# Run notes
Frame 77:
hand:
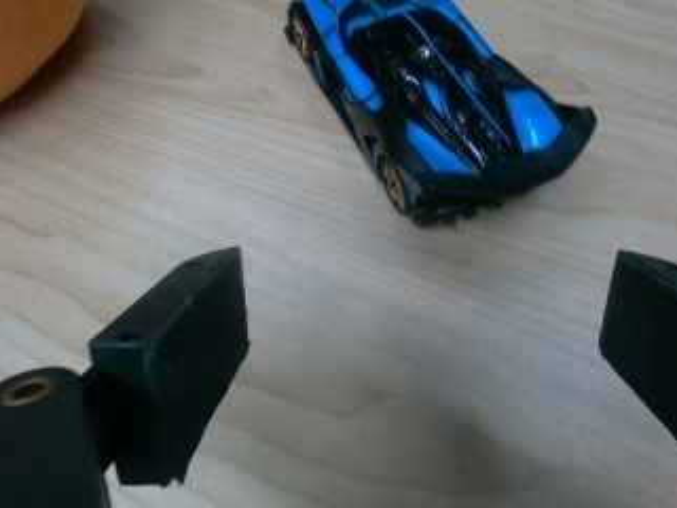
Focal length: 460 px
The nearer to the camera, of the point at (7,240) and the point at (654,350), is the point at (654,350).
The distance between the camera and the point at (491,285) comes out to 155 millimetres.
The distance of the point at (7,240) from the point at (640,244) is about 230 millimetres.
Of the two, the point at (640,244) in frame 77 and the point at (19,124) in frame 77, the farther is the point at (19,124) in frame 77.
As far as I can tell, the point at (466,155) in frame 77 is 149 millimetres from the camera.
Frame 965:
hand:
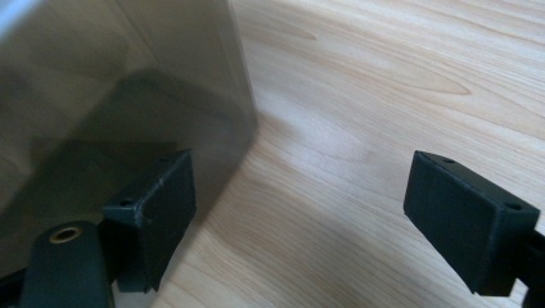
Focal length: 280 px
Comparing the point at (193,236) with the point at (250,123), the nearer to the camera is the point at (193,236).
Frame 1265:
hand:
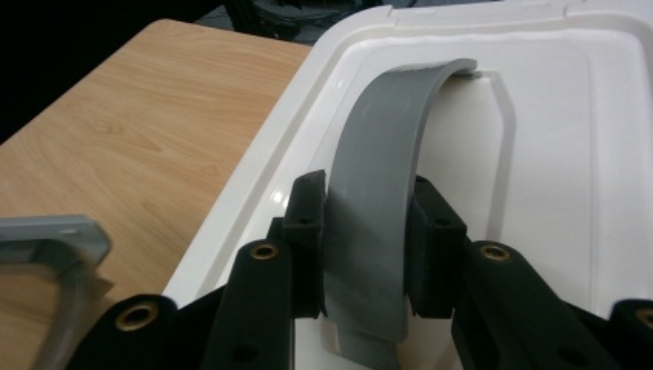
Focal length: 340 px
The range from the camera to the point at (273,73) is 382 millimetres.
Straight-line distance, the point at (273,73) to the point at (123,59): 253 millimetres.
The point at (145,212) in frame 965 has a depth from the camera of 68 millimetres.
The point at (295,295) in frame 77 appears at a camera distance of 158 millimetres.
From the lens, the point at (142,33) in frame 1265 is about 510 millimetres away.
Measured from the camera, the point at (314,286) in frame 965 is 126 millimetres away.
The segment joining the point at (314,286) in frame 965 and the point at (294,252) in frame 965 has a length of 17 millimetres.
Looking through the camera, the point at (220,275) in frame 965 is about 136 millimetres away.
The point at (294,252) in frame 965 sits 134 millimetres from the camera.
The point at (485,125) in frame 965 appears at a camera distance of 142 millimetres.
